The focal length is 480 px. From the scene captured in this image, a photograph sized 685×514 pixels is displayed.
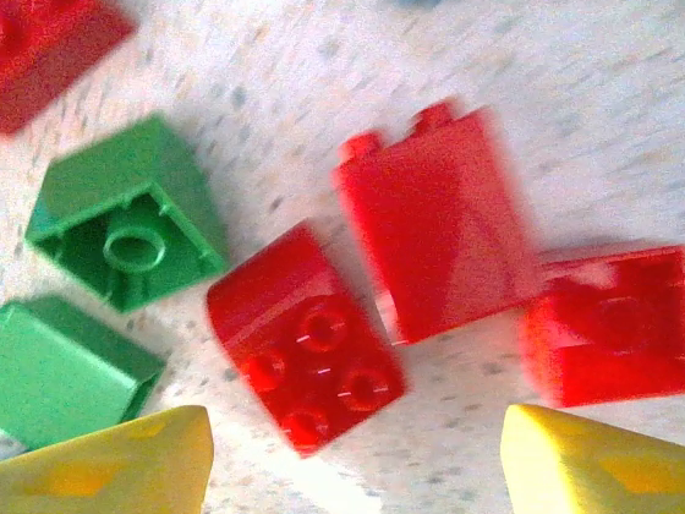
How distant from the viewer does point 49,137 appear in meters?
0.130

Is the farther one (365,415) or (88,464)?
(365,415)

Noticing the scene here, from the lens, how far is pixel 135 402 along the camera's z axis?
0.429ft

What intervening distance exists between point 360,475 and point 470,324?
0.051 metres

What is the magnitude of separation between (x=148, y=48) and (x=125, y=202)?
0.170 feet

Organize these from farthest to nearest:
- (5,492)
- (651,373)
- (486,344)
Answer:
(486,344), (651,373), (5,492)

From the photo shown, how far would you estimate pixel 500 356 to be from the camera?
125mm

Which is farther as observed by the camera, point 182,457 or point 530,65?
point 530,65

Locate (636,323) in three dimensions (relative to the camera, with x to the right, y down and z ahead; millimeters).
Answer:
(62, 14, 99)

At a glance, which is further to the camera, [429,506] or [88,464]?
[429,506]

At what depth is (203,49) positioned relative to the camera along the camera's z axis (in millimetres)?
124

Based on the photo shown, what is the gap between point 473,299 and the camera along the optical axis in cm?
9.3

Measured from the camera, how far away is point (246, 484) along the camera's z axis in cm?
13.5

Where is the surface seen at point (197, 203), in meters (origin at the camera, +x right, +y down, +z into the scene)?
(-0.034, -0.013, 0.114)

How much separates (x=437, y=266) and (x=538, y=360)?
1.59 inches

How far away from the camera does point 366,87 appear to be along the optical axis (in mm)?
121

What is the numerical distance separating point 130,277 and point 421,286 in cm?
7.4

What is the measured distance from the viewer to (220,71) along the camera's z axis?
0.124 m

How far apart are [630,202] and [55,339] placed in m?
0.148

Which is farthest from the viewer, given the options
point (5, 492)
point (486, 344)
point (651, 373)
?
point (486, 344)

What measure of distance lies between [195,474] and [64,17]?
10.2cm

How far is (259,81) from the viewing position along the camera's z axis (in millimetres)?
124

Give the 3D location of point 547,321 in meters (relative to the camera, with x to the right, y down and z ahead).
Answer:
(0.044, 0.014, 0.101)
